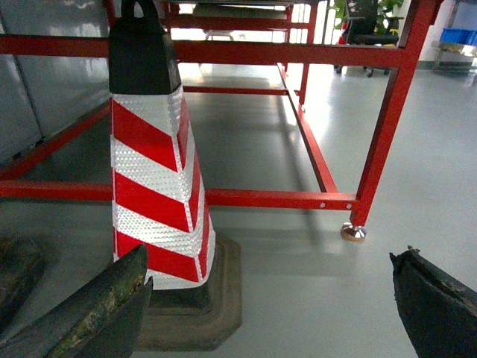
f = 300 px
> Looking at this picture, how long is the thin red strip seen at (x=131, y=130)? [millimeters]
Approximately 117 millimeters
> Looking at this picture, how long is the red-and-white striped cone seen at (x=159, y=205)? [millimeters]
Approximately 514 millimeters
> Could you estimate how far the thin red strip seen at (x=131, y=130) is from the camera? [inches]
Approximately 19.7 inches
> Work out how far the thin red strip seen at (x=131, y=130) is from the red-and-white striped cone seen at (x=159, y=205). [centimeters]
Approximately 14.7 centimeters
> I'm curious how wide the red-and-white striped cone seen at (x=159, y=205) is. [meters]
Approximately 0.157 meters
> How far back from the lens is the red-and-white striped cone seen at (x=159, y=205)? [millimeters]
Approximately 559 millimeters
